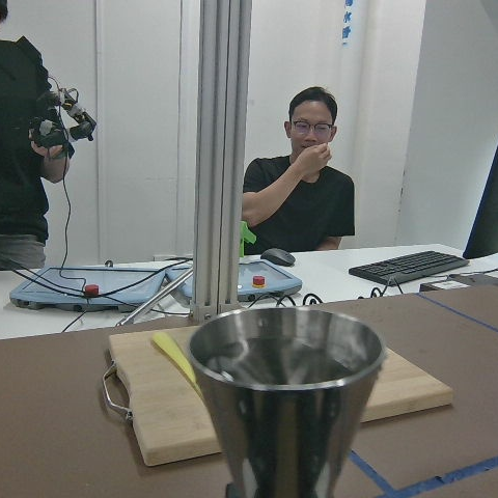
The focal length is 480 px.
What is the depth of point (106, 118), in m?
2.389
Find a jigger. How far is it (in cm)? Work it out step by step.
Location: (285, 404)
Opposite edges: (203, 403), (366, 403)
Apparent size = 366 - 203 = 163 px
Real size ≈ 3.6 cm
Depth = focal length × real size / apparent size = 480 × 3.6 / 163 = 10.6 cm
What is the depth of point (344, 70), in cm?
265.9
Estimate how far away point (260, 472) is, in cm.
10.9
